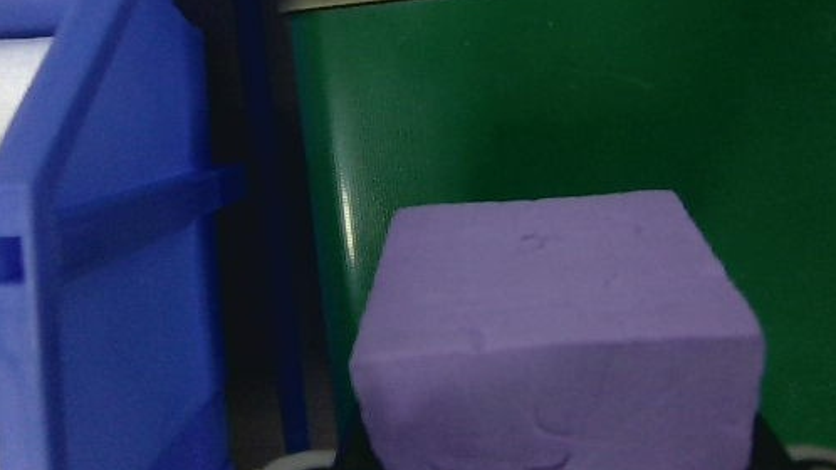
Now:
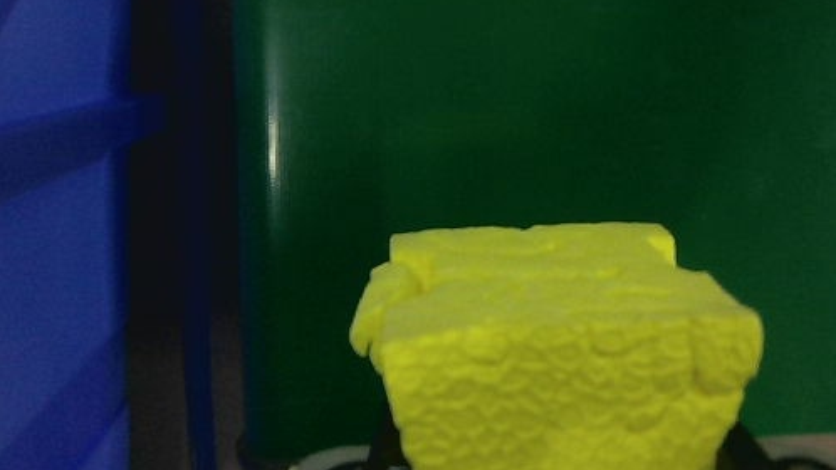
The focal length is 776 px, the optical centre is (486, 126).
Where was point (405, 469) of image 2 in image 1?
on the gripper
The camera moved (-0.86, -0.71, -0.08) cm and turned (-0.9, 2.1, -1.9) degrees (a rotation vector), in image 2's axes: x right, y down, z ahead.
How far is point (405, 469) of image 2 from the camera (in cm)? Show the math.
Same point in image 1: it moves with the camera, so can't triangulate
Depth by eye ≈ 11.6 cm
